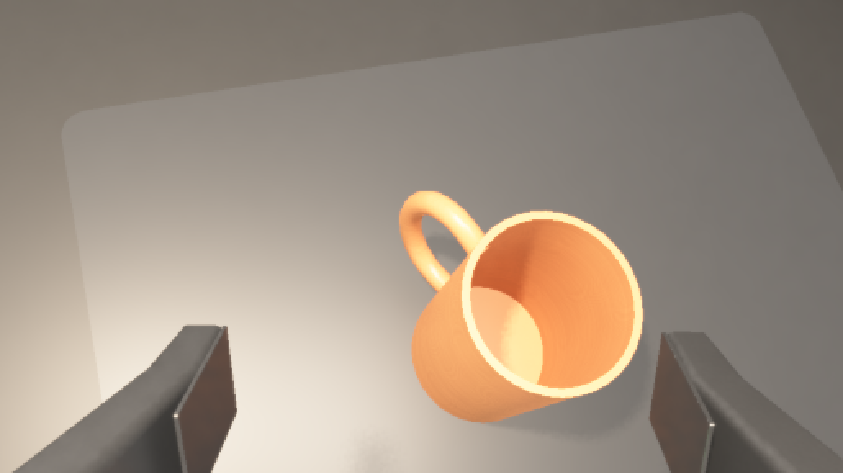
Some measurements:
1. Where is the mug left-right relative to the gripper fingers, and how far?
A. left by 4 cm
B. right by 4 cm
B
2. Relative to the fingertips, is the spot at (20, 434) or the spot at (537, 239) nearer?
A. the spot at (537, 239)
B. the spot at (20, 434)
A
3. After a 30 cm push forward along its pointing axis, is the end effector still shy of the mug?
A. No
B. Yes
A
